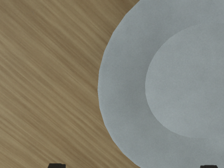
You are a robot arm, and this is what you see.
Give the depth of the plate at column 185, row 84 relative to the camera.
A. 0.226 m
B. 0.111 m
A
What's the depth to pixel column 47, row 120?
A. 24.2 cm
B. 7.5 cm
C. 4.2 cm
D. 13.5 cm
A
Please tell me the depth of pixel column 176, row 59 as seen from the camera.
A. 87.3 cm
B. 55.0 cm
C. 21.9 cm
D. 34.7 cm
C
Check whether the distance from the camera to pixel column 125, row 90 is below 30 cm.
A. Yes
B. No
A
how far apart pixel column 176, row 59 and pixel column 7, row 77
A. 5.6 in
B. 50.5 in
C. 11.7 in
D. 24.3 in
A
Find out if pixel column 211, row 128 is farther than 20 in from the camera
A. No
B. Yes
A
